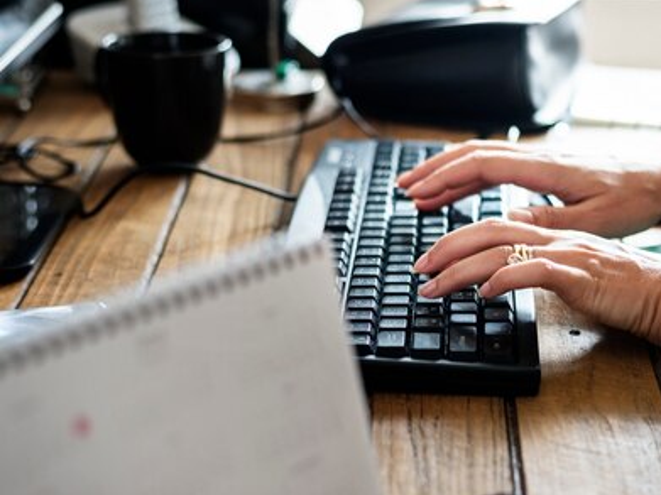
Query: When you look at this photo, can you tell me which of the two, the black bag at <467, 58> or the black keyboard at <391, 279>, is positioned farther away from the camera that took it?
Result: Looks like the black bag.
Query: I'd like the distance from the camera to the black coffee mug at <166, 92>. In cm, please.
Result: That's 134.2 centimeters.
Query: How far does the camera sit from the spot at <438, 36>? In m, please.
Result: The spot at <438, 36> sits about 1.466 meters away.
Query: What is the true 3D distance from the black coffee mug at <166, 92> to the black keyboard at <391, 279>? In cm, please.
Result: The distance is about 30.6 centimeters.
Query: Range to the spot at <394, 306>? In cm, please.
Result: About 111.9 centimeters.
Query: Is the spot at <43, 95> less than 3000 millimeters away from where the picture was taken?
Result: Yep.
